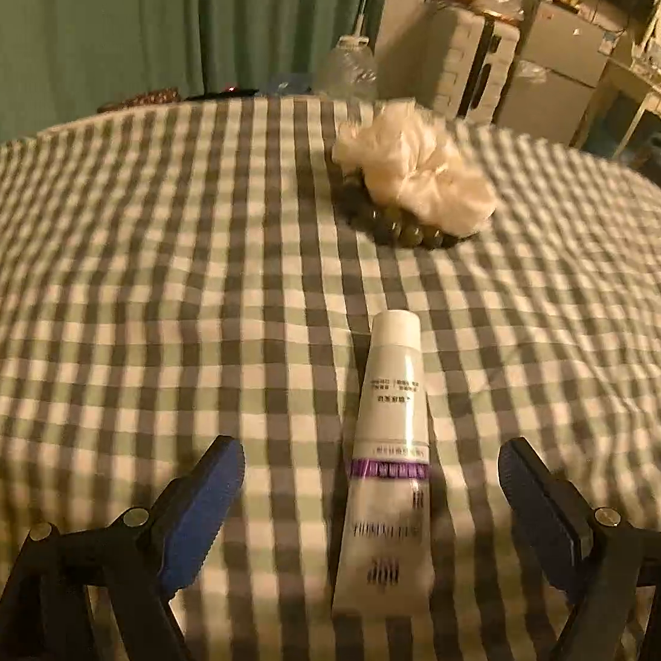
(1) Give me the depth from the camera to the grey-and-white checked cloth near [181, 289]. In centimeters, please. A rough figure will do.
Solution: about 15 centimeters
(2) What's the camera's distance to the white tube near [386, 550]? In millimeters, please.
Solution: about 106 millimeters
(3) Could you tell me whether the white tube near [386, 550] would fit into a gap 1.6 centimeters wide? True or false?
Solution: false
